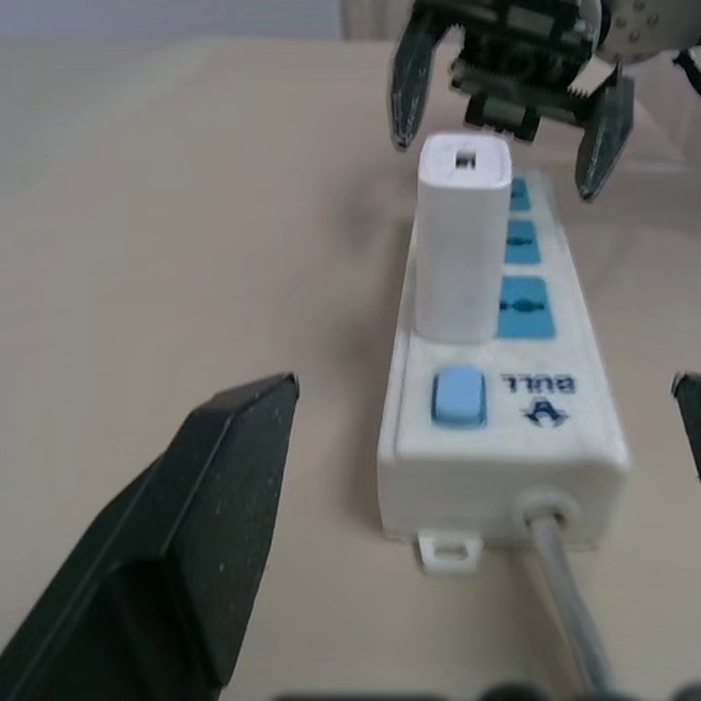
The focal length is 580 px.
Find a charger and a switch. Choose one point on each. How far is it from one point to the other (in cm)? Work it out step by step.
Charger: at (462, 234), depth: about 13.5 cm
Switch: at (459, 395), depth: about 13.7 cm
Offset in the image plane: about 3.8 cm
Depth offset = 13.7 - 13.5 = 0.2 cm
Straight-line distance = sqrt(offset in the image plane^2 + depth offset^2) = sqrt(3.8^2 + 0.2^2) = 3.8 cm
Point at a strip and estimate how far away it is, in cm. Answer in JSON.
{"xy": [545, 440], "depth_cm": 13.1}
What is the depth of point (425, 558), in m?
0.146
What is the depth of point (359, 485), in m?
0.165
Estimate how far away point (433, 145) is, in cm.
14.5
